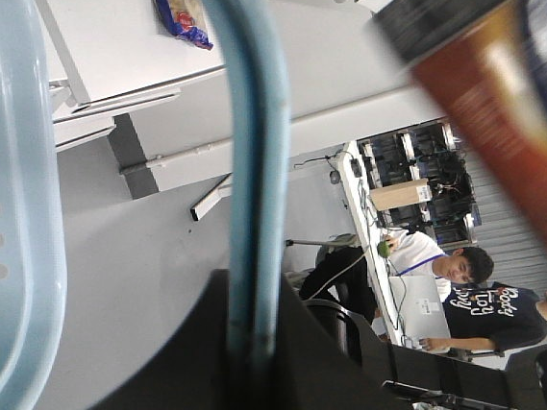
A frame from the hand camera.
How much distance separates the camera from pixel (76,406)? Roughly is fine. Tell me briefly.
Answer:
4 ft or so.
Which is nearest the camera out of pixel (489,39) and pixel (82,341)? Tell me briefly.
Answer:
Pixel (489,39) is nearer the lens.
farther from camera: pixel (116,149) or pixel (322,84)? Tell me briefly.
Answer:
pixel (116,149)
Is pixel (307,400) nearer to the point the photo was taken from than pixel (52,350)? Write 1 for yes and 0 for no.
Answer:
1
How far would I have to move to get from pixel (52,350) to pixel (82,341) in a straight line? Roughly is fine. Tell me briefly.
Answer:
Somewhere around 4 ft.
